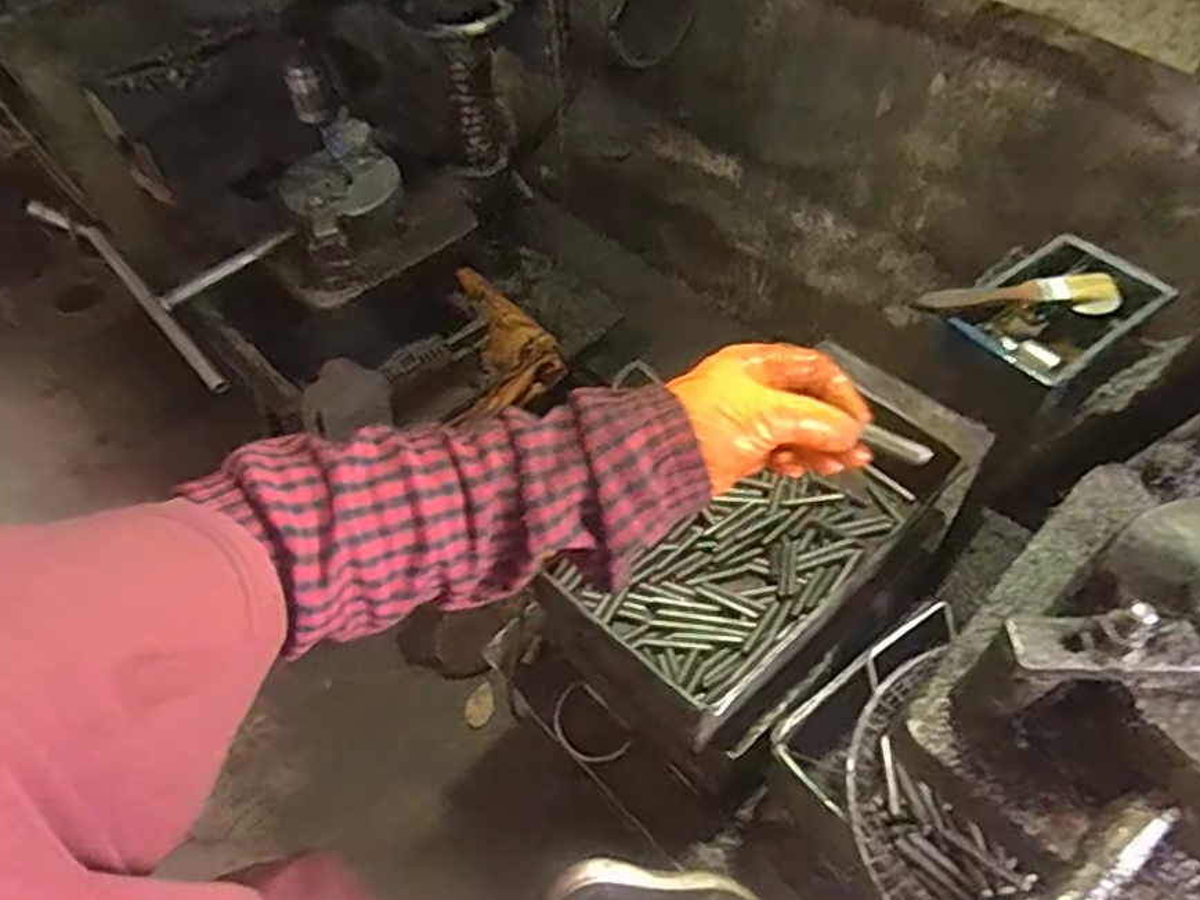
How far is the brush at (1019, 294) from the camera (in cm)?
60.1
